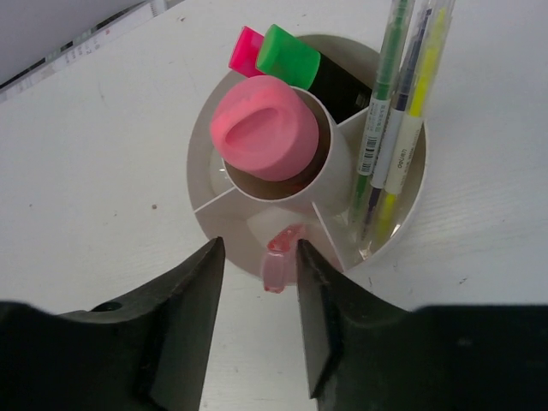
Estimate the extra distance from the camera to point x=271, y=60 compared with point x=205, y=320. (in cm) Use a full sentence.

Relative to point x=205, y=320, point x=271, y=60 is further back by 6.8 cm.

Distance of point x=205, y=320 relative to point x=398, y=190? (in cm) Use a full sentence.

As the crow flies, point x=398, y=190 to point x=205, y=320 is 13.0 cm.

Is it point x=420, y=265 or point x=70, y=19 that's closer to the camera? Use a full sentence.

Comparing point x=420, y=265 with point x=70, y=19, the nearer to the camera is point x=420, y=265.

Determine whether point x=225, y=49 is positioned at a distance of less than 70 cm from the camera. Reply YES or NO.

YES.

